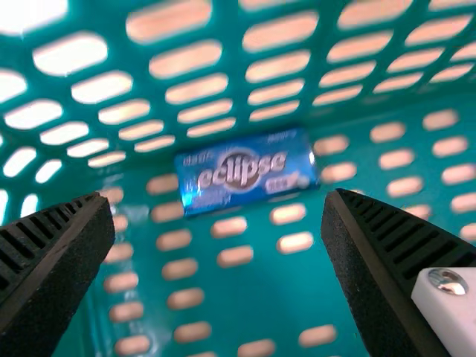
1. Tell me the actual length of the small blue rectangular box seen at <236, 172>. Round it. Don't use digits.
Eight centimetres.
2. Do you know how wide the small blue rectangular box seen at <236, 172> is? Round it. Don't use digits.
Four centimetres.
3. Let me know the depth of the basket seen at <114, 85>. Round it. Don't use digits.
Ten centimetres.
